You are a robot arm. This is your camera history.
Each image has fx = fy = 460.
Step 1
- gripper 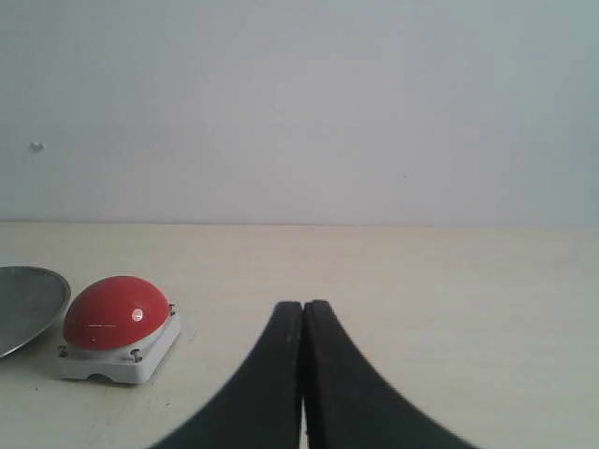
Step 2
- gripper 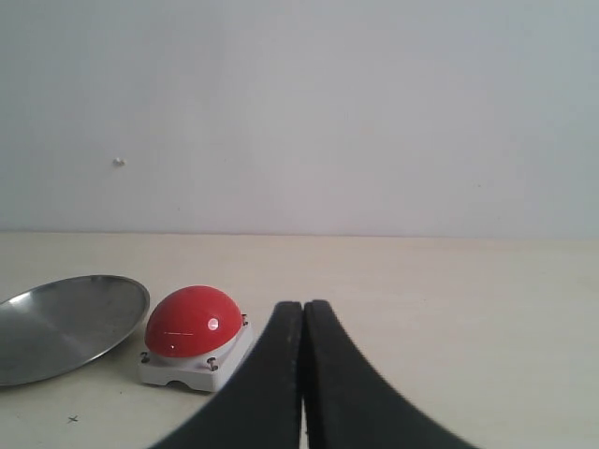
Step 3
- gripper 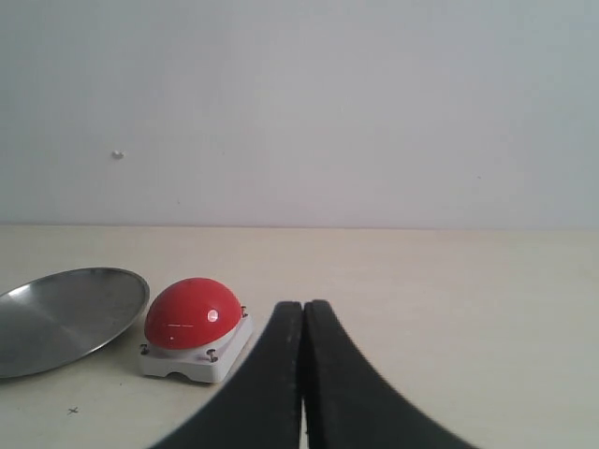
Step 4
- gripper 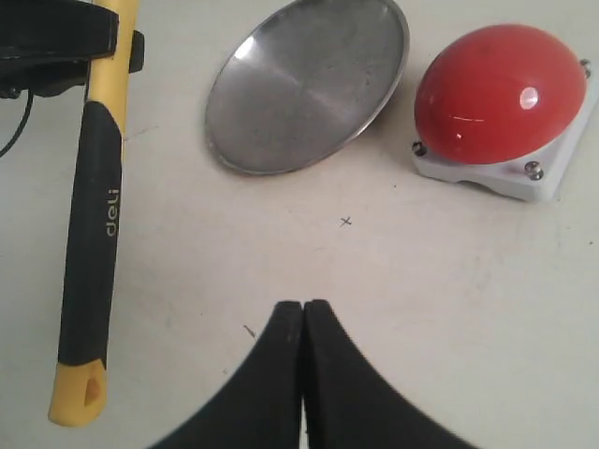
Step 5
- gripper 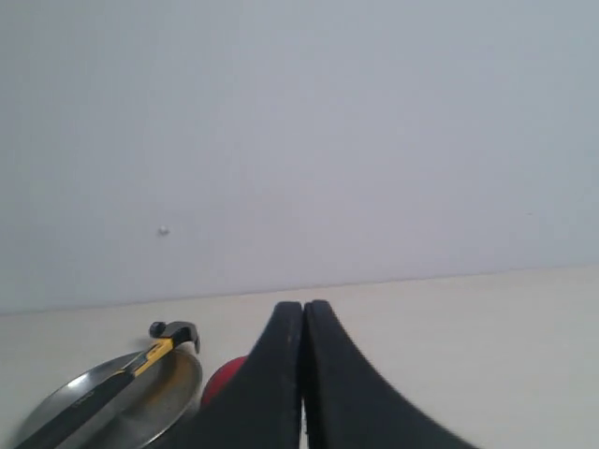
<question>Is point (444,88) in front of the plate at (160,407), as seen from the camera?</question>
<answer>no</answer>
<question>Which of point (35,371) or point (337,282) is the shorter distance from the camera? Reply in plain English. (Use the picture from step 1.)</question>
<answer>Looks like point (35,371).</answer>
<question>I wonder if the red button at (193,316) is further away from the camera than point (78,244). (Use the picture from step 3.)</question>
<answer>no</answer>
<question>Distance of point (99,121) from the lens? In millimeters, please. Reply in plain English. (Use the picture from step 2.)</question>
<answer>I'd say 722 mm.</answer>
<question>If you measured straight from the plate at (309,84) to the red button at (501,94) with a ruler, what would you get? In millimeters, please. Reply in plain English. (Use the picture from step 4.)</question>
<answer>Approximately 205 mm.</answer>
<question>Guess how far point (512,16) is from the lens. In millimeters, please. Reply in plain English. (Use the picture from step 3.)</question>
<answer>567 mm or so.</answer>
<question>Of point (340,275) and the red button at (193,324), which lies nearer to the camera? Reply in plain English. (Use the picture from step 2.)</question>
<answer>The red button at (193,324), I think.</answer>
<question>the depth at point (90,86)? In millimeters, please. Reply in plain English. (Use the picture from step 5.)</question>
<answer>Close to 706 mm.</answer>
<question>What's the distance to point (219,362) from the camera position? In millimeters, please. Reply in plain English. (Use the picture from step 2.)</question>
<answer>About 413 mm.</answer>
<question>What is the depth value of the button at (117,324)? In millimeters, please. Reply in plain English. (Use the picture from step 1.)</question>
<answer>That's 402 mm.</answer>
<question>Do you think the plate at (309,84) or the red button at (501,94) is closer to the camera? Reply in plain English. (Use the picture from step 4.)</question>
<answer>The red button is in front.</answer>
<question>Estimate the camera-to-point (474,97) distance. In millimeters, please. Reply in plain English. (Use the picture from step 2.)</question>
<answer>Looks like 611 mm.</answer>
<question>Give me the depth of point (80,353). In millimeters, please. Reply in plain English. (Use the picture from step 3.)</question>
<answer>468 mm.</answer>
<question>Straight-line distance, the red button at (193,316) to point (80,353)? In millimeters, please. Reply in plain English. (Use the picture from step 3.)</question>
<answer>Close to 140 mm.</answer>
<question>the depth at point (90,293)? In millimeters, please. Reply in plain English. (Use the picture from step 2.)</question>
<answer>The depth is 582 mm.</answer>
